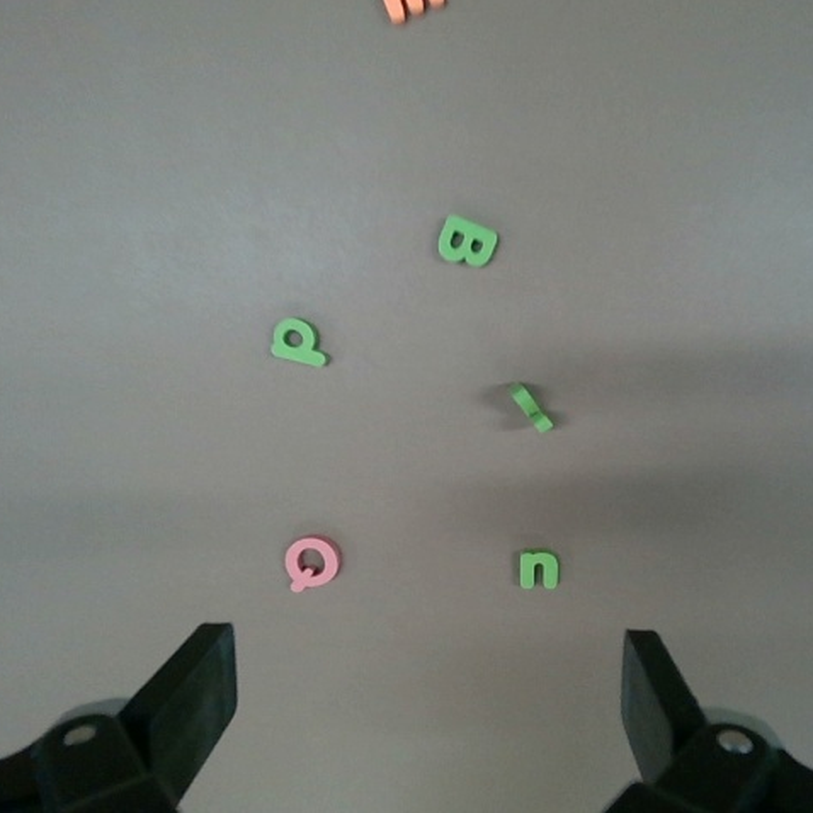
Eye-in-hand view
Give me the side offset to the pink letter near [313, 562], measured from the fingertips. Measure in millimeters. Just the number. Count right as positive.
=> -89
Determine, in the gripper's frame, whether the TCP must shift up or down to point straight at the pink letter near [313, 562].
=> down
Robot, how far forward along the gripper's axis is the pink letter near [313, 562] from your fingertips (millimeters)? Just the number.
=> 245
